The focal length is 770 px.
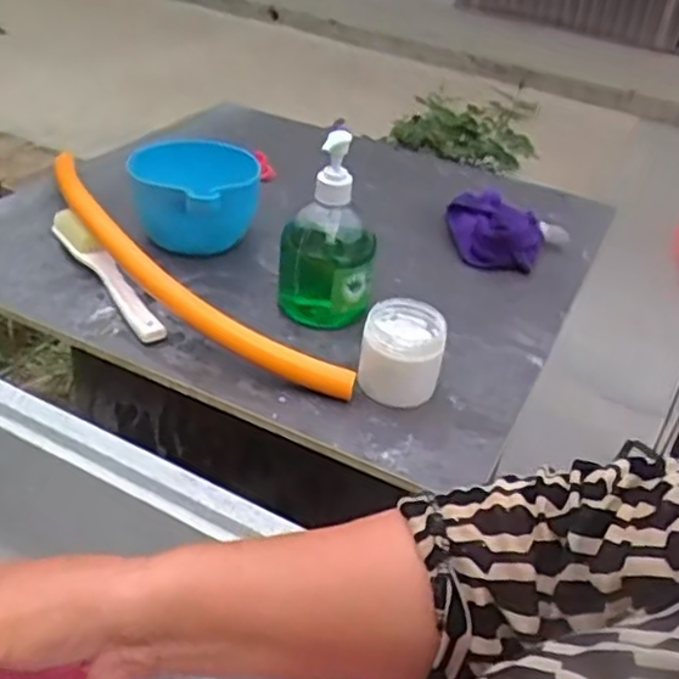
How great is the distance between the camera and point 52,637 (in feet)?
0.984

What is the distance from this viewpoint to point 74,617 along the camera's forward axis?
30.1cm

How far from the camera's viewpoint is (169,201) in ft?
2.472

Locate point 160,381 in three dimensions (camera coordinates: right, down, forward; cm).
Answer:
(-14.7, 3.4, 62.8)

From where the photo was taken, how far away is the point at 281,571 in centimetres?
32.8

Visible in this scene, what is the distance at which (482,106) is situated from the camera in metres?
1.702

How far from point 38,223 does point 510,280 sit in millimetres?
516

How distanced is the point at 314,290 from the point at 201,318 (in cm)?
12.4

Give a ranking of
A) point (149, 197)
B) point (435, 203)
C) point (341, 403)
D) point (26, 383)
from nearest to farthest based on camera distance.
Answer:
1. point (341, 403)
2. point (149, 197)
3. point (435, 203)
4. point (26, 383)

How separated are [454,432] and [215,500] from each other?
19.2cm

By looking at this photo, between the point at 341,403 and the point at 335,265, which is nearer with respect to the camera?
the point at 341,403

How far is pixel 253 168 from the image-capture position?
0.806m

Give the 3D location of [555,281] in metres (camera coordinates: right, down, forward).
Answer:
(0.243, -0.065, 0.875)

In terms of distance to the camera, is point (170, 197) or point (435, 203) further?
point (435, 203)

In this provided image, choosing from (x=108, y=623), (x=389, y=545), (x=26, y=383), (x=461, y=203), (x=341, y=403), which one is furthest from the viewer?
(x=26, y=383)

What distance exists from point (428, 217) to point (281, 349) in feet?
1.608

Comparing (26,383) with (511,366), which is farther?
(26,383)

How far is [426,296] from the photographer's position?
0.808m

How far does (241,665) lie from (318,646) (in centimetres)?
3.4

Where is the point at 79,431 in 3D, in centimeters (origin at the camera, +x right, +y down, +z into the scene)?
(-21.0, 7.4, 61.6)

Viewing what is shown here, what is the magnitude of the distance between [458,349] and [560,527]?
382 millimetres

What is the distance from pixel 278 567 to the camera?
32.8 cm

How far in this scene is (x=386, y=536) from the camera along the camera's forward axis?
340 millimetres
